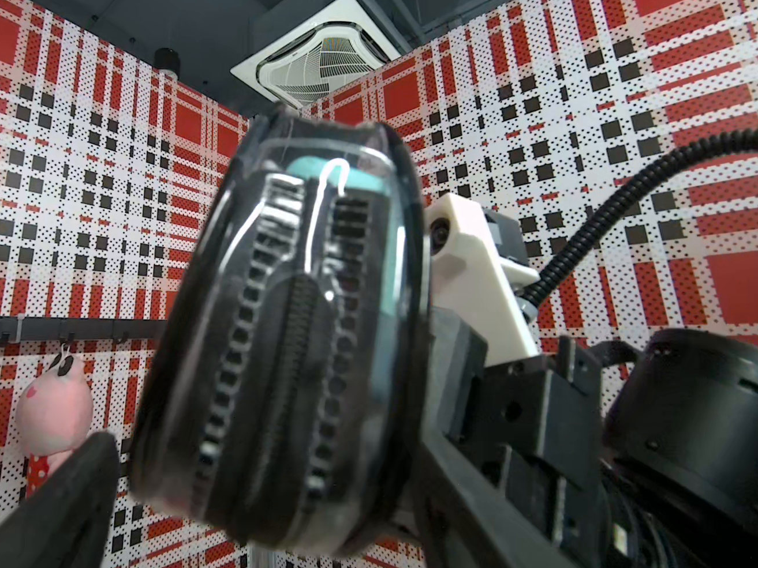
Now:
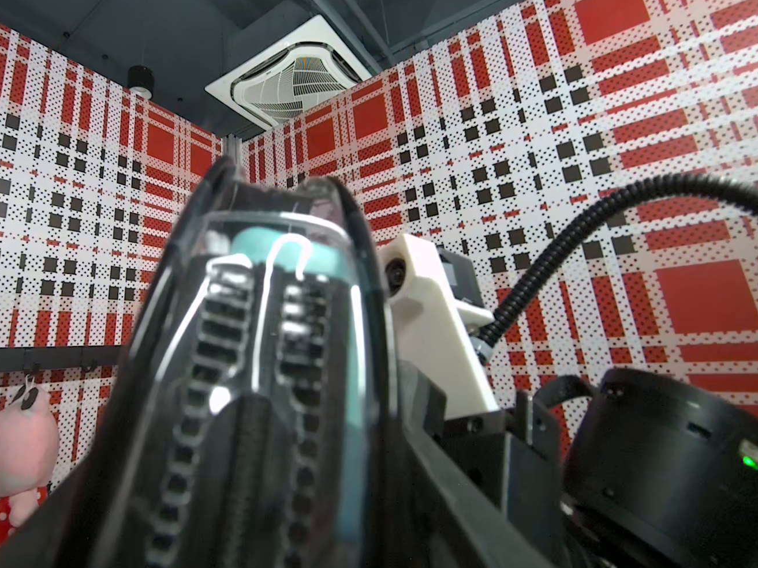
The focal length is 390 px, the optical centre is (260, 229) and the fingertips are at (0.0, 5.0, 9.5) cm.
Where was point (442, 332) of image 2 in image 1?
[485, 286]
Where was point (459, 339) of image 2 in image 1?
[502, 293]
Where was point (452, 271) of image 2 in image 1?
[497, 230]
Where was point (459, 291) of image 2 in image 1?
[504, 249]
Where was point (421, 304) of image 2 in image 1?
[464, 261]
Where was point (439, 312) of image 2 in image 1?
[482, 268]
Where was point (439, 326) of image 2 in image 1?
[482, 281]
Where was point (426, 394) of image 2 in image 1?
[467, 340]
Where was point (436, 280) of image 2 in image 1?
[480, 237]
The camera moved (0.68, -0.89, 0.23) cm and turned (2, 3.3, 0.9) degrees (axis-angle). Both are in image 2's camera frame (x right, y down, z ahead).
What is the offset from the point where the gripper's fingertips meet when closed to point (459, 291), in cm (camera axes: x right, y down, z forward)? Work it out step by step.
In image 1: (504, 249)
Lens distortion: small, but non-square pixels can throw off triangulation
Depth by eye ≈ 18.6 cm
Right of the camera ≈ 9.5 cm
Down from the camera ≈ 2.8 cm
Offset = (right, down, depth) − fingertips = (9.5, 2.8, 18.6) − (0.0, 5.0, 9.5) = (9.5, -2.2, 9.1) cm
Between the fingers? no
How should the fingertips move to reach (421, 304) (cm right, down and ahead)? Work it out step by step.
In image 1: (464, 261)
Lens distortion: small, but non-square pixels can throw off triangulation
Depth by eye ≈ 17.9 cm
Right of the camera ≈ 7.4 cm
Down from the camera ≈ 3.2 cm
Offset = (right, down, depth) − fingertips = (7.4, 3.2, 17.9) − (0.0, 5.0, 9.5) = (7.4, -1.8, 8.4) cm
Between the fingers? no
